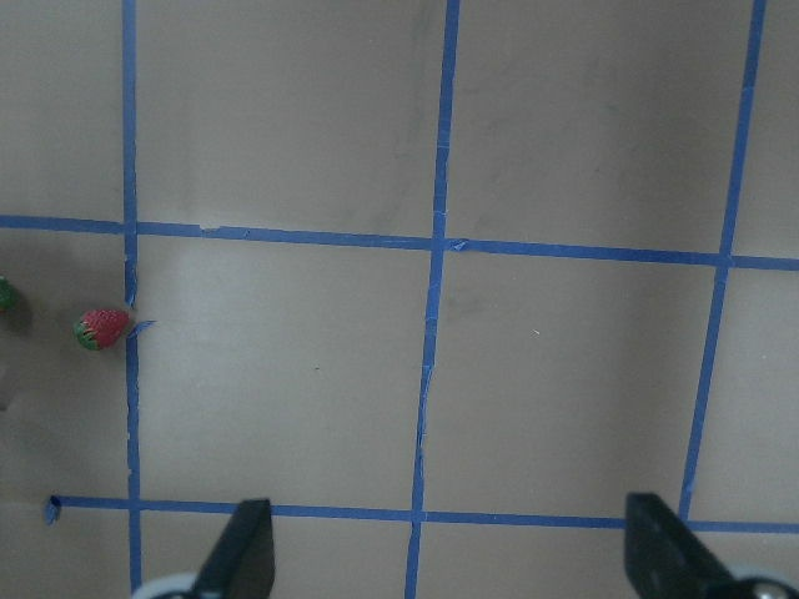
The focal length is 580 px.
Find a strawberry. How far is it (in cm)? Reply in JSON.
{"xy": [98, 327], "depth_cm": 44.2}
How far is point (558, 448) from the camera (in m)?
0.497
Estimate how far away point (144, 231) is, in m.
0.457
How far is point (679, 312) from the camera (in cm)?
48.2
